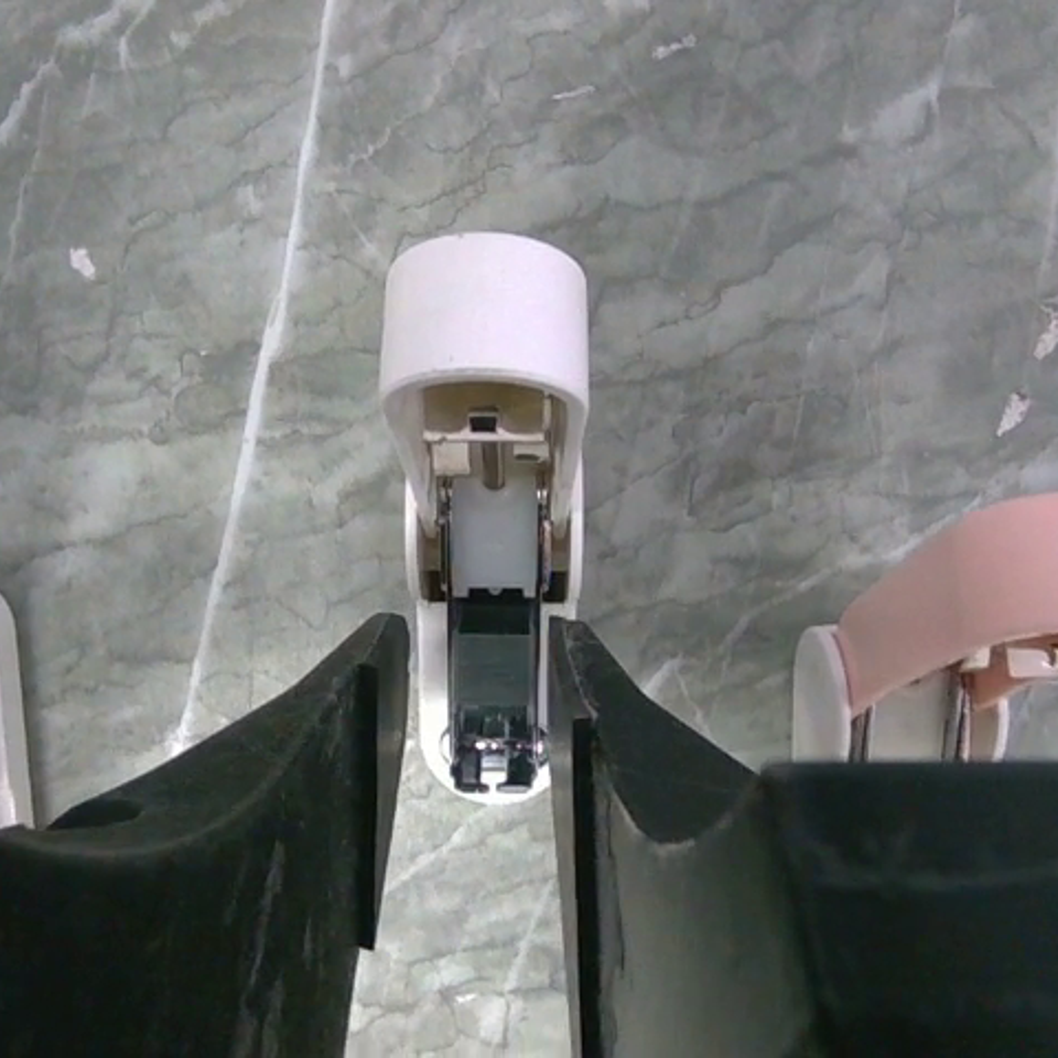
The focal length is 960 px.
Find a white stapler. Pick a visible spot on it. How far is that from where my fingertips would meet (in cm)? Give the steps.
Where the fingertips would meet: at (476, 644), depth ≈ 14.9 cm
White stapler: at (486, 292), depth ≈ 9.4 cm
Forward = object depth - fingertip depth = 9.4 - 14.9 = -5.5 cm
Right of the fingertips ≈ 0.3 cm
Down from the fingertips ≈ -4.1 cm
Total distance = sqrt(forward^2 + right^2 + down^2) = sqrt((-5.5)^2 + 0.3^2 + (-4.1)^2) = 6.9 cm
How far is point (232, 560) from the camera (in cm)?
17.2
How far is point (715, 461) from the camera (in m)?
0.167
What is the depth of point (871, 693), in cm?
14.1
